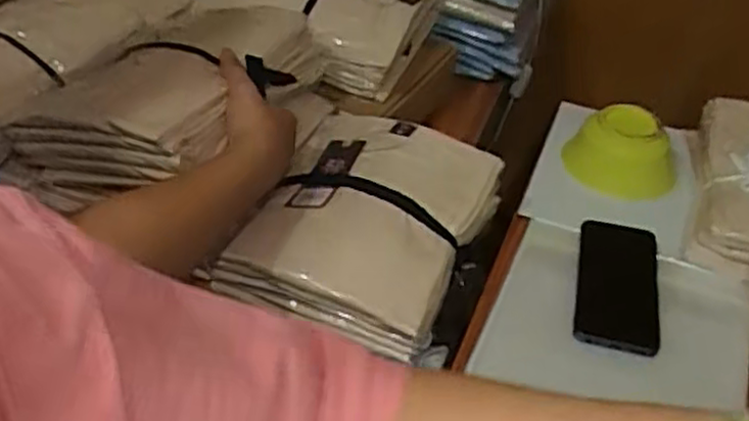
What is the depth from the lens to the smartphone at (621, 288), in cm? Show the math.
Opposite edges: (615, 224), (615, 350)
Physical size parallel to the image plane ≈ 12.7 cm
Size in the image = 350 − 224 = 126 px
Focal length ≈ 750 px
Depth = focal length × physical size / size in the image = 750 × 12.7 / 126 = 75.6 cm
